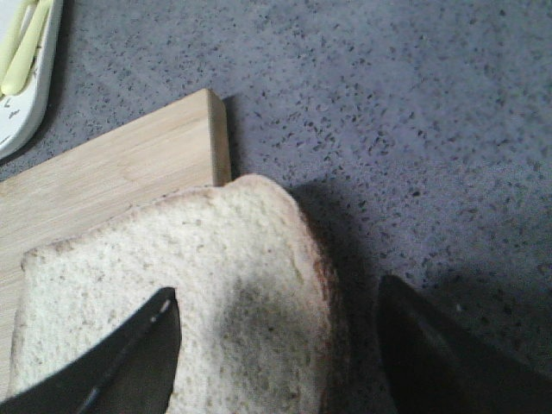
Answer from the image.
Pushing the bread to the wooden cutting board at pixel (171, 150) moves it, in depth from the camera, farther
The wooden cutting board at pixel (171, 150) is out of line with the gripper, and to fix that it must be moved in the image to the right.
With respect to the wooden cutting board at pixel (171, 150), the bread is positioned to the right in the frame.
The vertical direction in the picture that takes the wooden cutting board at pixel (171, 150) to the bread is down.
